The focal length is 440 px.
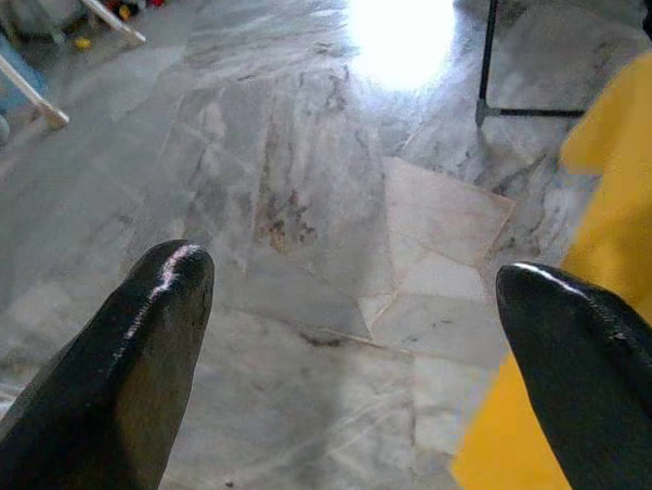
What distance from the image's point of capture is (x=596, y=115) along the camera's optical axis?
344mm

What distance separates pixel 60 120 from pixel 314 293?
3.626 ft

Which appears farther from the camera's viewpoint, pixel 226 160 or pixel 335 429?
pixel 226 160

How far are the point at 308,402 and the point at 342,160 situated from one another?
61.9cm

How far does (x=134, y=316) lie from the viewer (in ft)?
0.216

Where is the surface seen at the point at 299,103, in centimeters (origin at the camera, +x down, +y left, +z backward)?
(-42.4, 8.1, -130.5)

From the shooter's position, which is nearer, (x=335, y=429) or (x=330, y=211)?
(x=335, y=429)

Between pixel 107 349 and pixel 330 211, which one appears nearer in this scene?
pixel 107 349

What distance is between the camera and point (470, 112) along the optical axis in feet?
3.900

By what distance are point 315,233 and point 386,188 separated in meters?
0.211

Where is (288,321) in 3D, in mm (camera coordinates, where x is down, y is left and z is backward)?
(152, 75, -864)

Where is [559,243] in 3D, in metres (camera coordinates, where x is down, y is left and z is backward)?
(-0.003, -0.484, -0.895)

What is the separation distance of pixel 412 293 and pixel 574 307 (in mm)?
810

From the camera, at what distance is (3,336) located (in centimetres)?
92.3

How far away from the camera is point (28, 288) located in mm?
993

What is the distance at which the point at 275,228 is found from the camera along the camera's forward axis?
1013mm

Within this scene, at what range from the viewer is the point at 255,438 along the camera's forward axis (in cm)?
73.8

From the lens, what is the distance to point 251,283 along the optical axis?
3.047 ft

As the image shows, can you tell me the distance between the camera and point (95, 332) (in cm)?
6.3

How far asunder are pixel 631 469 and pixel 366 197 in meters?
0.988

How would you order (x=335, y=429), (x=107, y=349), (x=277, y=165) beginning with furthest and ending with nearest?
(x=277, y=165), (x=335, y=429), (x=107, y=349)

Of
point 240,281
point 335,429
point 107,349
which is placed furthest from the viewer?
point 240,281

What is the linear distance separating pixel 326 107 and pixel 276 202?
38.7 centimetres
